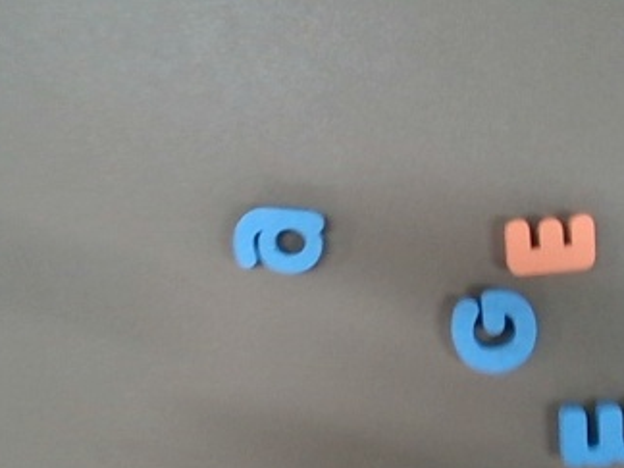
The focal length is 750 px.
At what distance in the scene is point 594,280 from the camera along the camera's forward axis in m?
0.281

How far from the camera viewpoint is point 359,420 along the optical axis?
0.968 feet

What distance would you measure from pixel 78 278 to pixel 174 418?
68 millimetres

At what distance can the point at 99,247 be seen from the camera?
0.297m

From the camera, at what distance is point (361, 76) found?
0.280 meters

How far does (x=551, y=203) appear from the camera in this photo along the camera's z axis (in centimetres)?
27.9

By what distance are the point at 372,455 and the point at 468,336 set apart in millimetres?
64

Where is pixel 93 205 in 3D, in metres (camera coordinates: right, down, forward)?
(-0.084, -0.011, 0.295)

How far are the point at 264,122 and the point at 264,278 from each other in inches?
2.32

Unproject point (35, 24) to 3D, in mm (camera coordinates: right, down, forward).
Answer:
(-102, -77, 289)

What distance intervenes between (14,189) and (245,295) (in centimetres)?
9.9

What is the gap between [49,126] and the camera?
293mm

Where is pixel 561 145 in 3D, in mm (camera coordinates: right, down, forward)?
(92, -32, 277)

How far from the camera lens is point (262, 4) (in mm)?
281

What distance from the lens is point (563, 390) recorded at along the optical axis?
0.286 metres

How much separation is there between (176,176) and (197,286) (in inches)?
1.69

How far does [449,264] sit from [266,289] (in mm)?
71

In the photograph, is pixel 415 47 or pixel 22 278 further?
pixel 22 278

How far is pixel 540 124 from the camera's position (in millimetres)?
276

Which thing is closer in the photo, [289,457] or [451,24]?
[451,24]
